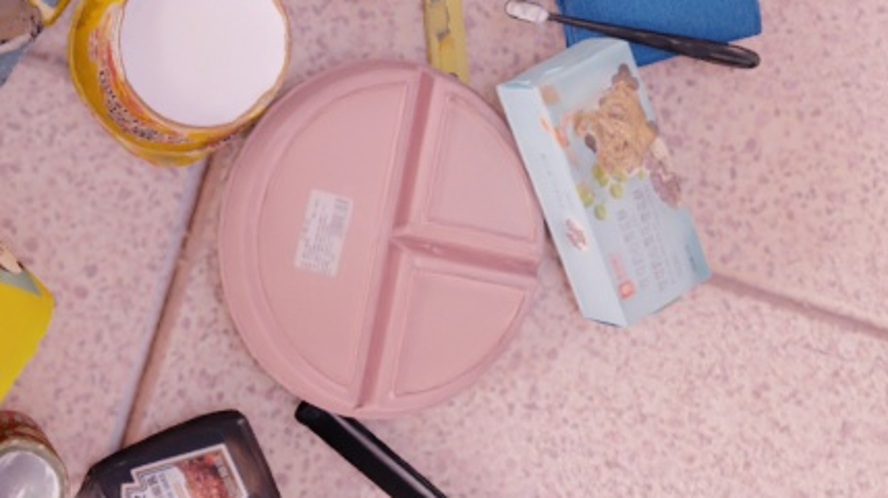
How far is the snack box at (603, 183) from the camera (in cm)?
121.8
